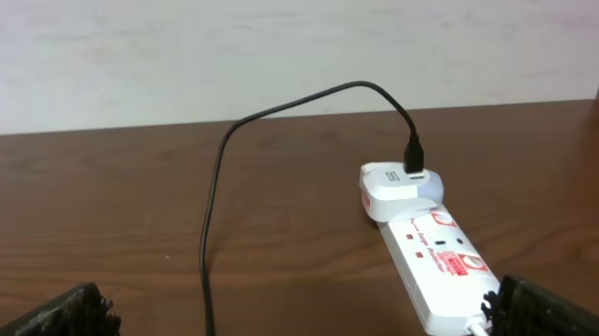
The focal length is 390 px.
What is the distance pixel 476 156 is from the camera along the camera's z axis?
19.44 inches

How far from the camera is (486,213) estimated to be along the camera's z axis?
1.285ft

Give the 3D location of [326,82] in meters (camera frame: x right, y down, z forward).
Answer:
(0.041, -0.132, 0.604)

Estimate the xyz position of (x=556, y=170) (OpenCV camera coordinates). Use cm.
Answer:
(30.5, 0.4, 46.3)

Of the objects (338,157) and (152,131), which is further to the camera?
(152,131)

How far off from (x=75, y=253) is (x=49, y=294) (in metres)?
0.049

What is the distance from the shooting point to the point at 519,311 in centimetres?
8.3

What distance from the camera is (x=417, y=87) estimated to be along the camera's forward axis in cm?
62.8

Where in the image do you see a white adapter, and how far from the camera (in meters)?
(396, 188), 0.333 meters

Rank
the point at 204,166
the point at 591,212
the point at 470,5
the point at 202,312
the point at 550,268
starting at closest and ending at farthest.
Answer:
the point at 202,312 → the point at 550,268 → the point at 591,212 → the point at 204,166 → the point at 470,5

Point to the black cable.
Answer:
[208,224]

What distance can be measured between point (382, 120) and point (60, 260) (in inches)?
17.67

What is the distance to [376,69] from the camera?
23.88 inches

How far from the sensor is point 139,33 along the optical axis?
533 mm

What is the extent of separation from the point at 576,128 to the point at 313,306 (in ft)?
1.648

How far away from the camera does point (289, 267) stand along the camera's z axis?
329 millimetres

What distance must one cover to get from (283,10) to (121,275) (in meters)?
0.402

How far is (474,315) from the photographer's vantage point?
0.263m

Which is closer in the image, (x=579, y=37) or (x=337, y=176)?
(x=337, y=176)
